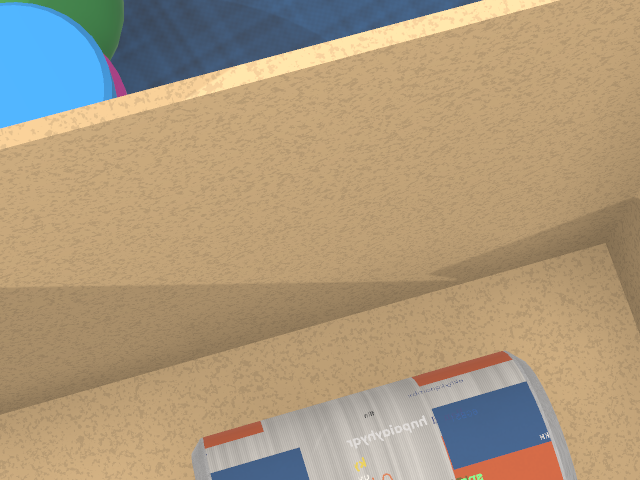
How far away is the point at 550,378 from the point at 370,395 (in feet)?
0.289

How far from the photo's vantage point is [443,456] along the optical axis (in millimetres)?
412

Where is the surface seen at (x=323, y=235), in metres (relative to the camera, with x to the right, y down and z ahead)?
(0.001, -0.001, 0.405)

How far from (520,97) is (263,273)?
0.366ft

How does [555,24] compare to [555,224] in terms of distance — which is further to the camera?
[555,224]

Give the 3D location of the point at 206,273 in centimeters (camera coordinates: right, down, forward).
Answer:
(-3.3, 1.0, 40.7)

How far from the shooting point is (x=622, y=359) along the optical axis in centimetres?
49.6

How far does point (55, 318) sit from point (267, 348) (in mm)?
110

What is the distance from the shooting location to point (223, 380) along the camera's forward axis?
19.46 inches

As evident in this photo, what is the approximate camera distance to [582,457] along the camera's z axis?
1.593ft

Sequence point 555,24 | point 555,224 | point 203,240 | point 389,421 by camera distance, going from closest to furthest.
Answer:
point 555,24 < point 203,240 < point 389,421 < point 555,224

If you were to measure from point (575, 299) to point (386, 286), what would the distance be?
74 millimetres

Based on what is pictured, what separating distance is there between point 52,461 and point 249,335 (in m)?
0.082

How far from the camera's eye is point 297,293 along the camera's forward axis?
45.5 cm

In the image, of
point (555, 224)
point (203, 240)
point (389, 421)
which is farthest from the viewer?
point (555, 224)

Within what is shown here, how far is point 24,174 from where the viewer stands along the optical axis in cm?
30.4

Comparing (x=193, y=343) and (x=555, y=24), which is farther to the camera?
(x=193, y=343)

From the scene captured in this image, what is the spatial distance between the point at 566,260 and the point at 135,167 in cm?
23.3

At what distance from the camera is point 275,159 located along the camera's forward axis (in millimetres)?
338

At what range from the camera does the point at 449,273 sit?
1.597 ft

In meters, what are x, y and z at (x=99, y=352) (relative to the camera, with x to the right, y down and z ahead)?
(-0.072, 0.037, 0.452)

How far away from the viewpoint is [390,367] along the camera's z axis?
1.626 feet
